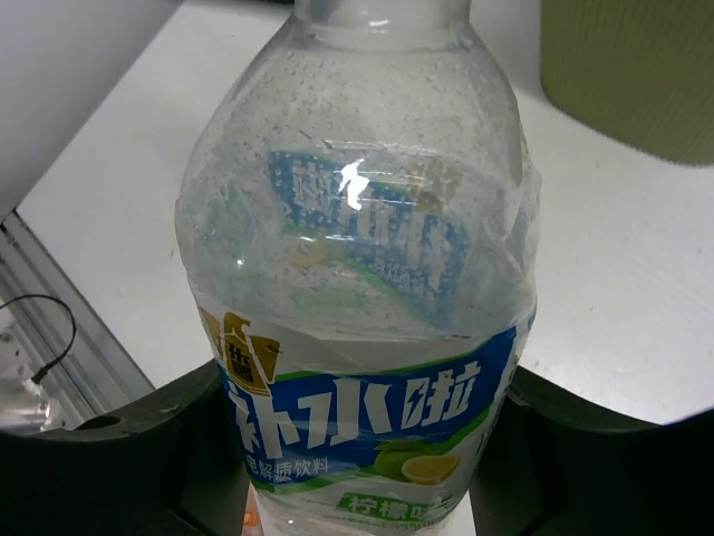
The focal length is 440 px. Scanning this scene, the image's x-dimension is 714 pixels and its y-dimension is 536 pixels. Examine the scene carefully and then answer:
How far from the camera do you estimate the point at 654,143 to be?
0.365 metres

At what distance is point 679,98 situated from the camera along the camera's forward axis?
1.008 feet

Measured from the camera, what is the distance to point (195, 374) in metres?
0.105

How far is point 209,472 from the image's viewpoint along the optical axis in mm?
90

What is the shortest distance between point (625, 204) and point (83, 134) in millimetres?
665

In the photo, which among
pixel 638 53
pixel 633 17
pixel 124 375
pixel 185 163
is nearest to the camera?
pixel 633 17

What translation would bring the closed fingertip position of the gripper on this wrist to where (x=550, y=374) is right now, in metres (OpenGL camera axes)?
(0.156, -0.062, -0.210)

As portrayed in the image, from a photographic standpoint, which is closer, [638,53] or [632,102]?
[638,53]

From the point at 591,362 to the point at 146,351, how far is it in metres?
0.441

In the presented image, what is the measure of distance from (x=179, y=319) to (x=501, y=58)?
1.426 ft

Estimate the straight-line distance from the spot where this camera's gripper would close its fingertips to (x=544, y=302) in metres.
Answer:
0.275

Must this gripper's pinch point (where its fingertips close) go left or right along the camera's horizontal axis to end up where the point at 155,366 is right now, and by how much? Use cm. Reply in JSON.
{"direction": "left", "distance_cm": 22.1}

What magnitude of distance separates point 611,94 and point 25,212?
2.328 ft

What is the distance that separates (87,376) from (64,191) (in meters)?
0.258

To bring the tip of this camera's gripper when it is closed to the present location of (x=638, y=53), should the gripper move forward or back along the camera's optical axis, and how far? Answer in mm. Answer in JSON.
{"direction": "forward", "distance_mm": 144}

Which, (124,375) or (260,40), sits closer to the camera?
(124,375)

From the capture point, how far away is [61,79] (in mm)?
645

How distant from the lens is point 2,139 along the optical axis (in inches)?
25.08

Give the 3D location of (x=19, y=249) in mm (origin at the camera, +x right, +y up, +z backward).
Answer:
(-462, 29, -585)

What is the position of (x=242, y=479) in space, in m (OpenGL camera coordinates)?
(-0.031, -0.054, -0.112)

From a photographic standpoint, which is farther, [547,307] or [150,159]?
[150,159]

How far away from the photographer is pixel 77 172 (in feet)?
1.914

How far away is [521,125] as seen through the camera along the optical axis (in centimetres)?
41.8

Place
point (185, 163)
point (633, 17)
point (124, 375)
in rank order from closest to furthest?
point (633, 17)
point (124, 375)
point (185, 163)

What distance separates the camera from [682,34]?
260mm

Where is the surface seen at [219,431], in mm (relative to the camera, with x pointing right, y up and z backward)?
(-32, -35, -96)

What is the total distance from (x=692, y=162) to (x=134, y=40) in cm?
76.2
